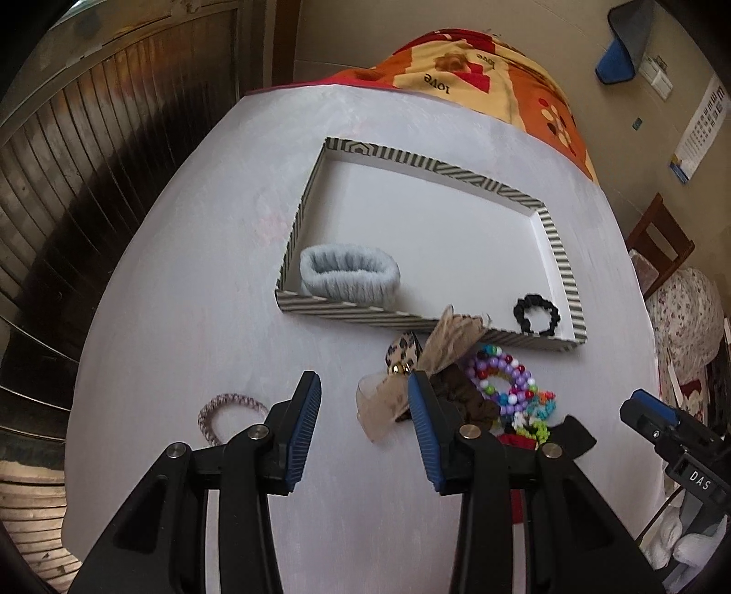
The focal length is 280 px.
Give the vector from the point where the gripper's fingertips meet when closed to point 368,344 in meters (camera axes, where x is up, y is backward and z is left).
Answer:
(0.002, -0.107, -0.003)

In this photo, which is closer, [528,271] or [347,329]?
[347,329]

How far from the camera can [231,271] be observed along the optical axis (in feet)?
0.790

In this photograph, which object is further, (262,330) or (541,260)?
(541,260)

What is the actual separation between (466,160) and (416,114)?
10.8 centimetres

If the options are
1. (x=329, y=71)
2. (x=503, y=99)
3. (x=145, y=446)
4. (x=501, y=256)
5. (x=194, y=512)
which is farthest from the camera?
(x=329, y=71)

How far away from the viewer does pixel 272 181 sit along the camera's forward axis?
300mm

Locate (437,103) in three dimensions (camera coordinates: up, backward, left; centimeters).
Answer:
(34.1, -37.0, -12.0)

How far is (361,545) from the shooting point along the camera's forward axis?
0.531 feet

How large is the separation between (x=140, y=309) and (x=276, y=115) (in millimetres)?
338

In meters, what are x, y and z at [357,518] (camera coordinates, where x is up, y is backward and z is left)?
(-0.165, -0.172, 0.006)

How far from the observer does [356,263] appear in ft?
0.726

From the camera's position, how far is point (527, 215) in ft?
1.224

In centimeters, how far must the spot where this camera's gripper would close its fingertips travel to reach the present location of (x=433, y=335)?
8.6

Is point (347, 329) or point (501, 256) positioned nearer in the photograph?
point (347, 329)

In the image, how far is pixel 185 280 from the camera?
0.226 meters

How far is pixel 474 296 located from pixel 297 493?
0.821 ft

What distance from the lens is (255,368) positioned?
0.688 ft

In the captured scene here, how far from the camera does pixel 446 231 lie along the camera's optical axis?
0.314m

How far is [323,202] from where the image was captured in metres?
0.295

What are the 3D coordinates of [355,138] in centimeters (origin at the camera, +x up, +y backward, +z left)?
(23.8, -34.8, 1.4)

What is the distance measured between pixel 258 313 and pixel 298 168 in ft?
0.651

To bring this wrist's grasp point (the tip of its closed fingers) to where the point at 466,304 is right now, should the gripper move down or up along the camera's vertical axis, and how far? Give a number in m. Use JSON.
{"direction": "up", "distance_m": 0.036}

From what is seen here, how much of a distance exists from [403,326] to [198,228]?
0.233m

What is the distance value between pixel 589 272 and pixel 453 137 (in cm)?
31.8

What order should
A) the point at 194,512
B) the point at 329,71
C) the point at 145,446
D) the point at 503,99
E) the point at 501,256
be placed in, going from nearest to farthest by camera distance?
1. the point at 194,512
2. the point at 145,446
3. the point at 501,256
4. the point at 503,99
5. the point at 329,71

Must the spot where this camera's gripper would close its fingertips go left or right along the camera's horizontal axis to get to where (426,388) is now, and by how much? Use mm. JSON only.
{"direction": "right", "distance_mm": 24}
